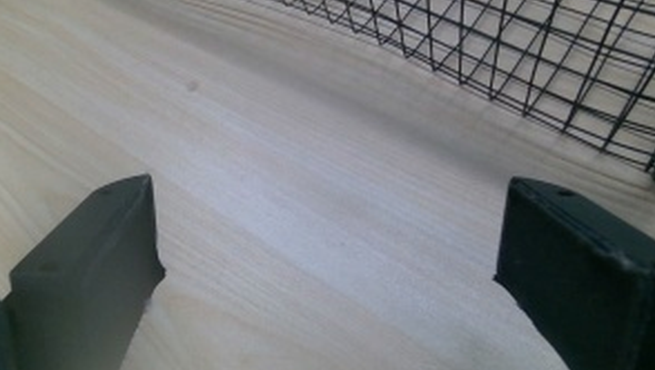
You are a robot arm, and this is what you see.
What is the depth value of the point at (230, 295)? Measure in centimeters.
17.1 cm

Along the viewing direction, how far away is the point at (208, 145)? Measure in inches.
8.0 in

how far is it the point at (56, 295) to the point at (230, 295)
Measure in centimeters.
11.3 cm

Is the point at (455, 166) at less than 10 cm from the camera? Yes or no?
no

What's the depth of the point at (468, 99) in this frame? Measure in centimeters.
18.9 cm

